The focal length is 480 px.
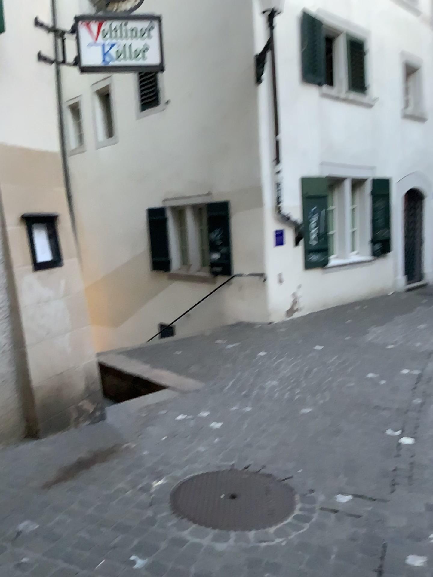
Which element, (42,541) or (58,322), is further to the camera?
(58,322)

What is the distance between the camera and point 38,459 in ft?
10.5

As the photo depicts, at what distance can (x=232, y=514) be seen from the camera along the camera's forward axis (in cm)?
252

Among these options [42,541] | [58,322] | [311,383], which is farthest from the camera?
[311,383]

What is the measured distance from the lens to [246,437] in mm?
3645

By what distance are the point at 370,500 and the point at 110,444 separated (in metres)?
1.84

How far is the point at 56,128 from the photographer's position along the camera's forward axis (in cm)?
414

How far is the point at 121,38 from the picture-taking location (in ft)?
13.2

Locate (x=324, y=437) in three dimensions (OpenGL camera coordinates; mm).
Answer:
(819, -1164, -3607)

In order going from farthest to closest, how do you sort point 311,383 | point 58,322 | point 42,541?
point 311,383 > point 58,322 > point 42,541

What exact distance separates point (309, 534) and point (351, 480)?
2.33 feet

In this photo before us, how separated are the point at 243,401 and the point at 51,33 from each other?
360cm

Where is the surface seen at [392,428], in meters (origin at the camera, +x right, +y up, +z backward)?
(1.39, -1.15, -3.77)

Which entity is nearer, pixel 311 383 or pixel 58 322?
pixel 58 322

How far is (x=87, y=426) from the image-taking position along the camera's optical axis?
4.01 metres

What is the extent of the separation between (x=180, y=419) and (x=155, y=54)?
3.16m

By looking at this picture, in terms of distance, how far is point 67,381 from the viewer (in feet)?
13.0

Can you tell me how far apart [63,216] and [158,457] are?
210cm

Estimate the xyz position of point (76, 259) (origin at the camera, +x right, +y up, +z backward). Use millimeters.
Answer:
(-1249, 207, -4324)

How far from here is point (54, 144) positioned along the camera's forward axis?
4.08 m

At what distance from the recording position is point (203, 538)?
2289 millimetres

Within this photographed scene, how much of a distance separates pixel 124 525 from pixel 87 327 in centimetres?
243
